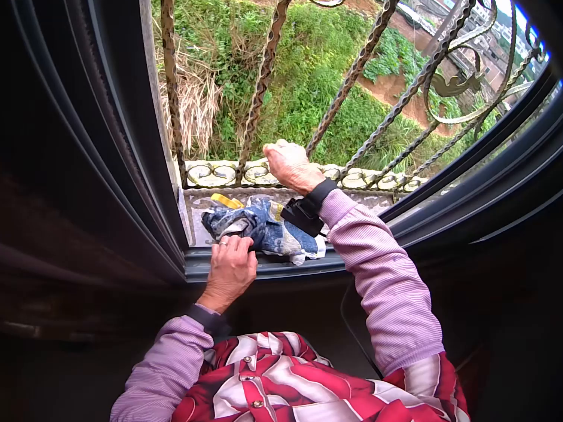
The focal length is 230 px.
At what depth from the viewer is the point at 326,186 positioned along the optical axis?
13.27 inches

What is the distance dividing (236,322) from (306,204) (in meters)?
1.088

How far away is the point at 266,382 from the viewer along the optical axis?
0.219 meters

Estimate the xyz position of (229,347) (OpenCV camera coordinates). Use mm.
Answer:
(-90, 259, 372)

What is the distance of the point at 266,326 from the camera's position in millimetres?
1130

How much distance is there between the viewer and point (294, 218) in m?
0.364

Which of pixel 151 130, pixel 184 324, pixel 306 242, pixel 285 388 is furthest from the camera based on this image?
pixel 306 242

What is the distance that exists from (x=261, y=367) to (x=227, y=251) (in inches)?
7.79

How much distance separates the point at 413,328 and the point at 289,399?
0.499 ft

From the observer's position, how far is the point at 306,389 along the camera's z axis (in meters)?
0.200

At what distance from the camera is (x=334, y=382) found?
0.208m

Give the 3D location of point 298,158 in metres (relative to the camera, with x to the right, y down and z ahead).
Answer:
(0.028, -0.085, 0.368)

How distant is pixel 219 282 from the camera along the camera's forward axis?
35.3 centimetres

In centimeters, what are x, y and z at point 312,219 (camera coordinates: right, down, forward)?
(4.9, 1.4, 36.1)

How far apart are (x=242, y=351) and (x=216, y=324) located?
79mm

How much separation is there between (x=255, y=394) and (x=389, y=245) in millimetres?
249

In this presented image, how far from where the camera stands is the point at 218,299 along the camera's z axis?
0.343 m

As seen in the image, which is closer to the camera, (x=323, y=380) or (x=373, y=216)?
(x=323, y=380)

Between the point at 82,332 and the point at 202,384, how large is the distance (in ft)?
1.671

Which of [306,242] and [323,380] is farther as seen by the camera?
[306,242]

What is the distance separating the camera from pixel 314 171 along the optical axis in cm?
35.9

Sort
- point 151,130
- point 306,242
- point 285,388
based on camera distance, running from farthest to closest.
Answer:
point 306,242 > point 285,388 > point 151,130
